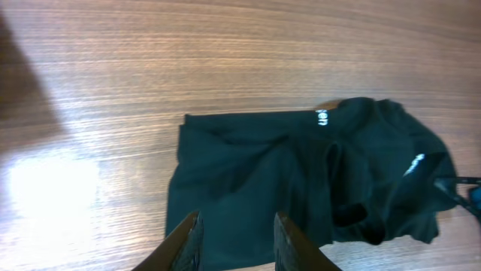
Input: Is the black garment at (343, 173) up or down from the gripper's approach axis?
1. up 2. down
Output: 2
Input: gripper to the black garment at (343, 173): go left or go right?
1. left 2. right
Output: 2
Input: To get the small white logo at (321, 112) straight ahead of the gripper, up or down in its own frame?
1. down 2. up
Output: 1
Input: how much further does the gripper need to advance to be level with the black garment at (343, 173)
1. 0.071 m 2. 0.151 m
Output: 2
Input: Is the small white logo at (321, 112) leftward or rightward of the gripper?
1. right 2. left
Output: 1
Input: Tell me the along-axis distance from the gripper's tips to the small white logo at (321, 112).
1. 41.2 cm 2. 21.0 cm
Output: 2
